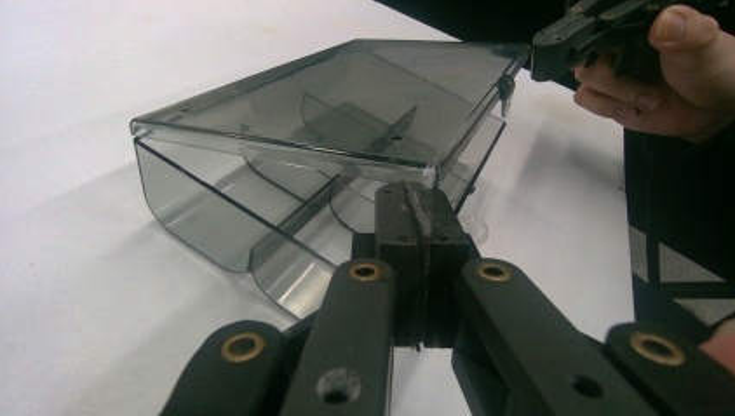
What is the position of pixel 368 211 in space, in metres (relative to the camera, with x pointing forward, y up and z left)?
(0.220, -0.002, 0.000)

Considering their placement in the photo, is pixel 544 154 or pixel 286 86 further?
pixel 544 154

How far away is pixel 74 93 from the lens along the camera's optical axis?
0.23 metres

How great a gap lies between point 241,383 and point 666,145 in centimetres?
37.7

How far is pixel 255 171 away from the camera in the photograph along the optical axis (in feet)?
0.72

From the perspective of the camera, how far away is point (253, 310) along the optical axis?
0.524 feet

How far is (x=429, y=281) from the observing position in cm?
7.9

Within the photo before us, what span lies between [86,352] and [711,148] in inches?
15.95

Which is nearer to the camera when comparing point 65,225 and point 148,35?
point 65,225

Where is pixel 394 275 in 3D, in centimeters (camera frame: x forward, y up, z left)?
(7.1, -1.3, -0.5)

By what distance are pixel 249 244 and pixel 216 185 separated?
7.1 centimetres

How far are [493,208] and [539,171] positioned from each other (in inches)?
3.24

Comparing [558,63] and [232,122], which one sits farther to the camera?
[558,63]

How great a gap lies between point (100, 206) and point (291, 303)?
103 millimetres

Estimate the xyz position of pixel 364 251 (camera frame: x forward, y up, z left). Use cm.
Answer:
(8.9, -1.0, 0.1)

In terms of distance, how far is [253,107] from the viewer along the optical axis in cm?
17.8

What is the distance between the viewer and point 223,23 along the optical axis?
0.36 metres

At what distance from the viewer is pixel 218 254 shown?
6.54 inches

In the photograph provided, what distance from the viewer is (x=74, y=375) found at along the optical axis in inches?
4.98

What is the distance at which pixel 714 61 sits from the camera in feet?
0.74

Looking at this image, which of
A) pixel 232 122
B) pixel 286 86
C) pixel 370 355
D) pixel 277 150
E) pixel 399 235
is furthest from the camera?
pixel 286 86

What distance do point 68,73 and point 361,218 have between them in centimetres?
21.3

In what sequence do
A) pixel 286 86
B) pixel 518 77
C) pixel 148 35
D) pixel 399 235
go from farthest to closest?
pixel 518 77 > pixel 148 35 > pixel 286 86 > pixel 399 235
